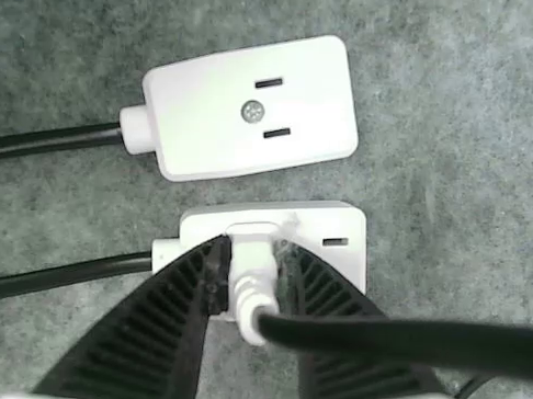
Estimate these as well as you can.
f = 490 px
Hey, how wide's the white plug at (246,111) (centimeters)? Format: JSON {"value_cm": 3.3}
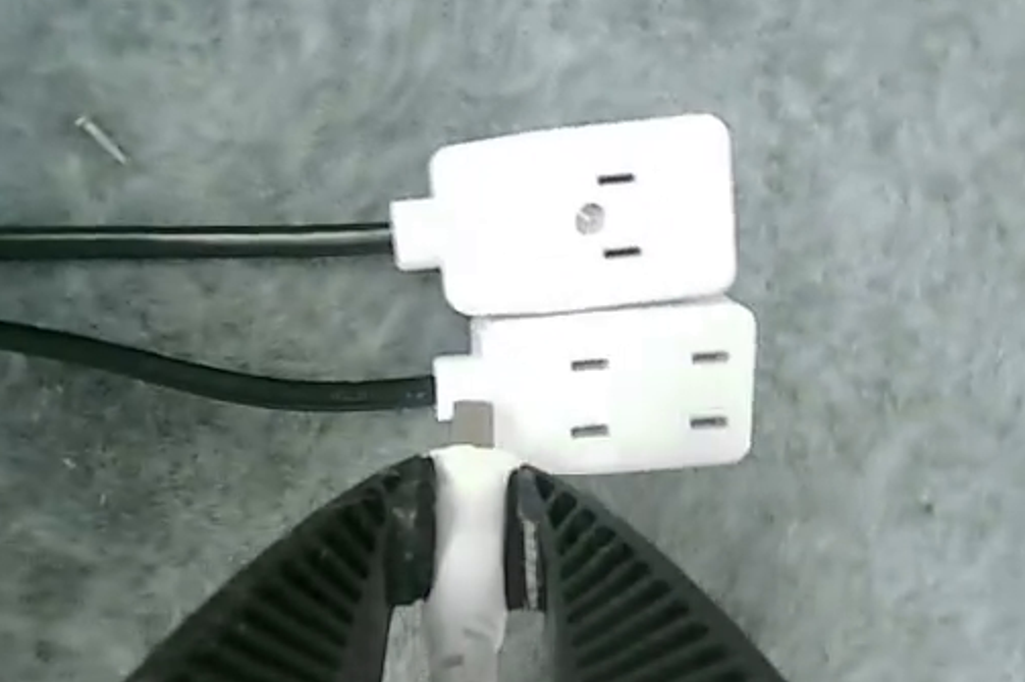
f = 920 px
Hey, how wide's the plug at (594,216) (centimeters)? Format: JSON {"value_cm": 3.0}
